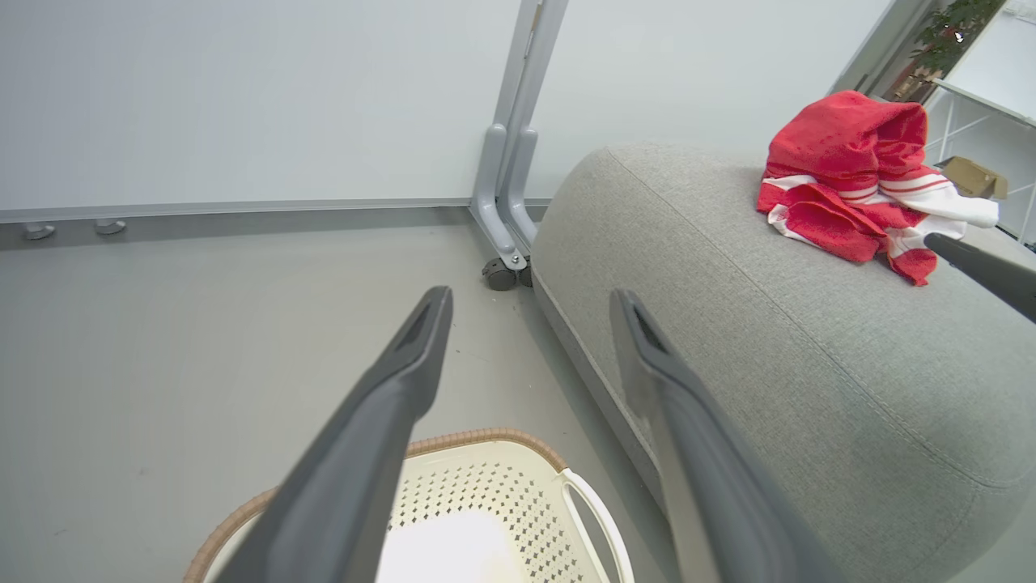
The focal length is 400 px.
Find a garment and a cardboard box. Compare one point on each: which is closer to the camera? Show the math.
Garment: at (854, 199), depth: about 39.5 cm
Cardboard box: at (961, 172), depth: about 220.7 cm
Comparison: 39.5 < 220.7
Answer: garment
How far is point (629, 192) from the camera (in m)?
0.47
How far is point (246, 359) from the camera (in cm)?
50.8
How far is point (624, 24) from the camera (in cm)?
68.6
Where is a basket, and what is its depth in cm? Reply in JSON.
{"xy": [483, 519], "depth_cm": 43.4}
